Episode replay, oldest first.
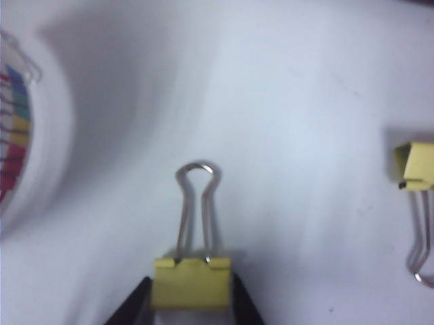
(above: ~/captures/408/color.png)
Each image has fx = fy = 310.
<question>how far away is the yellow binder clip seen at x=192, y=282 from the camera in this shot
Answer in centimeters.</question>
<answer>It's roughly 9.1 centimetres from the lens.</answer>
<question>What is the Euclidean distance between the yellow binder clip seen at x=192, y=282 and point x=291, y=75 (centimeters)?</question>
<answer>Straight line: 7.4 centimetres.</answer>
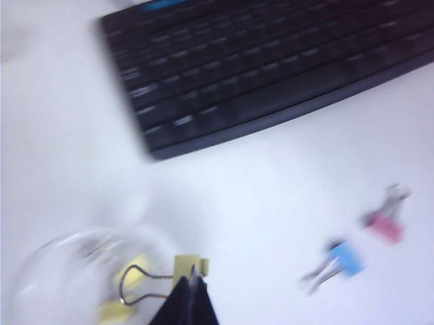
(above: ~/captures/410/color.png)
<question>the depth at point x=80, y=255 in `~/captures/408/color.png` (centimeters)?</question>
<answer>Around 10.0 centimetres.</answer>
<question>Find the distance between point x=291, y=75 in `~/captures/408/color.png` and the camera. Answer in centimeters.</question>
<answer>10.5 centimetres, roughly.</answer>
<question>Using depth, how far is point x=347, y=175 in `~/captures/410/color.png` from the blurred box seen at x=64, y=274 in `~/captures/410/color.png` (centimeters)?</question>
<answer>It's about 25.1 centimetres.</answer>
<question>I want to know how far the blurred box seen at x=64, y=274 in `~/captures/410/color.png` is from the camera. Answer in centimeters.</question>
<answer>Close to 25.3 centimetres.</answer>
